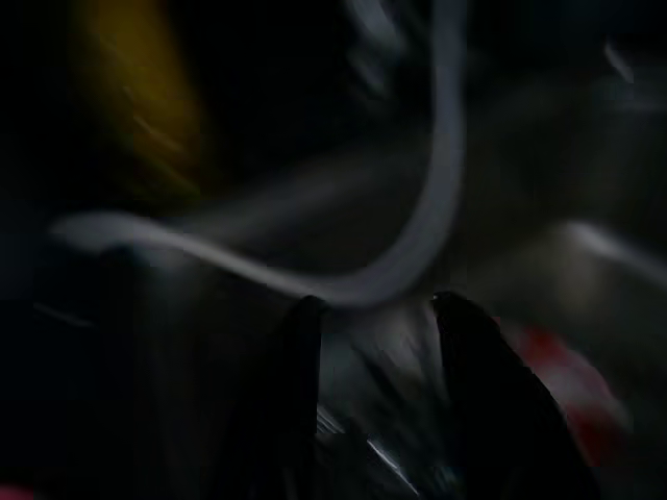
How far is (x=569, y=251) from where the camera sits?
48.5 centimetres

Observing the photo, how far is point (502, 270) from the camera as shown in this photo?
45.9 centimetres

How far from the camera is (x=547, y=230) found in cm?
47.7

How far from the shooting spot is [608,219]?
46.6 centimetres

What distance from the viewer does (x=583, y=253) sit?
19.10 inches

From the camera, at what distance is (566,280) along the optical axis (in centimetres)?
47.4

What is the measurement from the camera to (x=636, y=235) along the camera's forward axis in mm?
455

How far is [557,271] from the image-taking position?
477mm

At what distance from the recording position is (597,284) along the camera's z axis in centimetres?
47.2
